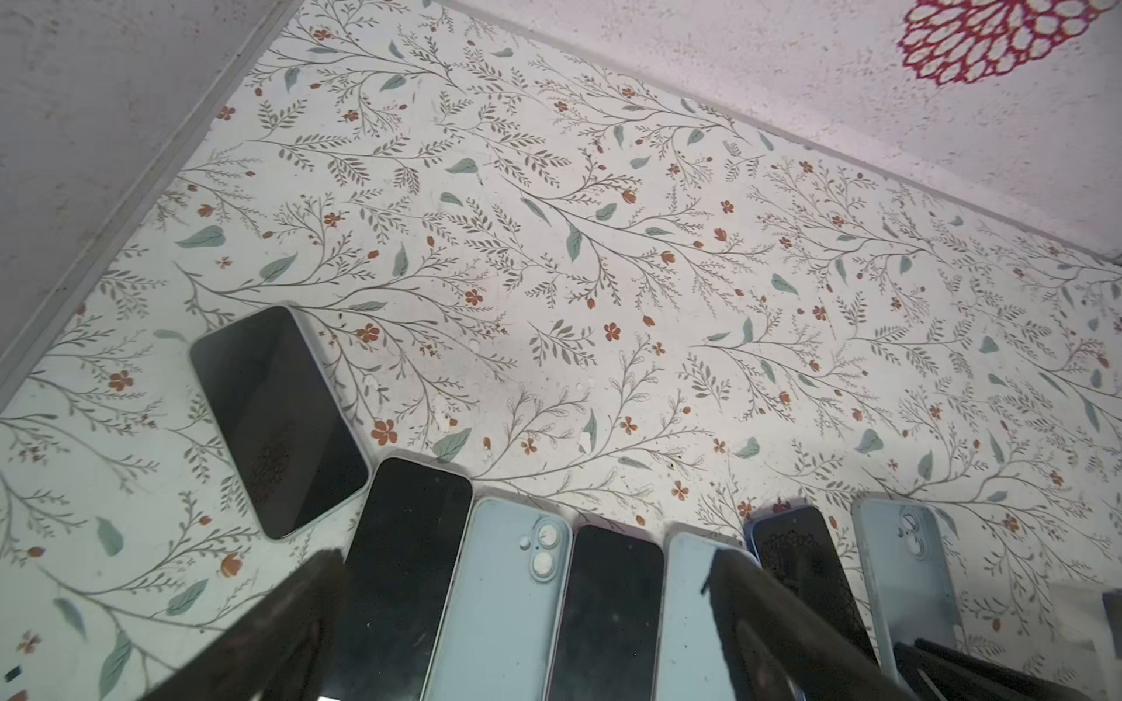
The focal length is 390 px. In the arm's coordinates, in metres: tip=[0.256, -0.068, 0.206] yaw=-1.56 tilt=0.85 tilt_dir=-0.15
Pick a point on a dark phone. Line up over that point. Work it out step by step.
Dark phone: pixel (613, 592)
Going straight down, the gripper lands at: (473, 533)
Offset right in the picture ~ 0.100 m
Offset up in the picture ~ -0.037 m
Picture right, in the arm's axes = (cos(yaw), sin(yaw)) = (cos(-1.56), sin(-1.56)) = (0.011, -1.000)
Picture up, in the arm's axes = (-sin(yaw), cos(yaw)) = (1.000, 0.011)
Move = offset right * picture right + offset up * picture up = 0.100 * (0.011, -1.000) + (-0.037) * (1.000, 0.011) = (-0.036, -0.100) m
New position = tip + move = (0.256, -0.068) + (-0.036, -0.100) = (0.220, -0.168) m
Length of the move = sqrt((-0.036)**2 + (-0.100)**2) = 0.106 m
Lined up before moving (within 0.02 m)? 0.106 >= 0.02, so no
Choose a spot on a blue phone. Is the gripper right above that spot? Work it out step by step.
Blue phone: pixel (492, 655)
Going straight down, the gripper lands at: (473, 533)
Offset right in the picture ~ 0.016 m
Offset up in the picture ~ -0.069 m
Picture right, in the arm's axes = (cos(yaw), sin(yaw)) = (cos(-1.56), sin(-1.56)) = (0.011, -1.000)
Picture up, in the arm's axes = (-sin(yaw), cos(yaw)) = (1.000, 0.011)
Move = offset right * picture right + offset up * picture up = 0.016 * (0.011, -1.000) + (-0.069) * (1.000, 0.011) = (-0.069, -0.017) m
New position = tip + move = (0.256, -0.068) + (-0.069, -0.017) = (0.187, -0.085) m
Length of the move = sqrt((-0.069)**2 + (-0.017)**2) = 0.071 m
Lined up (within 0.02 m)? 0.071 >= 0.02, so no
